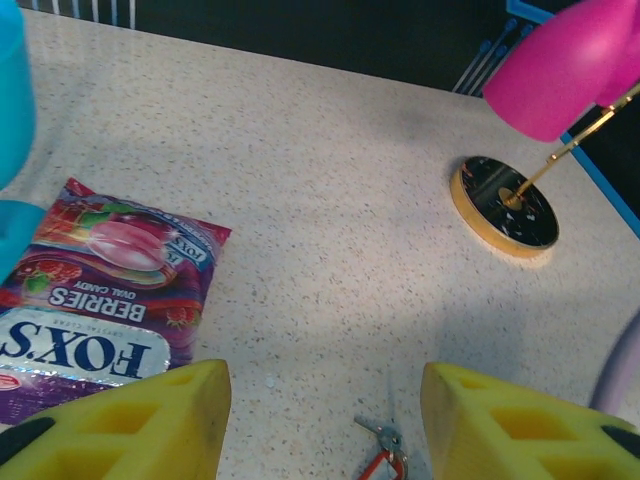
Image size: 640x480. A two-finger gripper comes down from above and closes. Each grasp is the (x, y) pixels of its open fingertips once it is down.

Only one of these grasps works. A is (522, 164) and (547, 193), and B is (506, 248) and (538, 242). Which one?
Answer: A

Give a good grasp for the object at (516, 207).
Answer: [[525, 171], [542, 187]]

